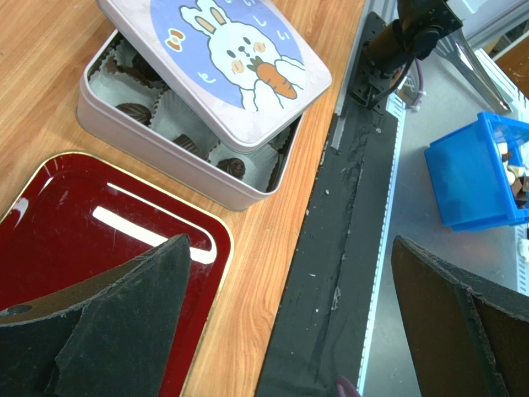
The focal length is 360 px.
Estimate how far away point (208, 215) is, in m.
0.333
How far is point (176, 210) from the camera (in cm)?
32.7
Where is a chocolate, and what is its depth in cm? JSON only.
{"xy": [232, 163], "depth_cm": 35.2}
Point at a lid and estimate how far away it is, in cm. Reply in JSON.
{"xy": [222, 47], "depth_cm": 31.9}
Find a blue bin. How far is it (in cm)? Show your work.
Position in the image: (477, 205)
Edge pixels: (478, 116), (508, 225)
Size in pixels = √((508 − 478)² + (225 − 116)²) = 113 px
Real size ≈ 15.4 cm
Depth = focal length × real size / size in pixels = 360 × 15.4 / 113 = 49.1 cm
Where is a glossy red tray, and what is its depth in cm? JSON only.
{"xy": [87, 216], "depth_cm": 28.7}
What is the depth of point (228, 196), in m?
0.337
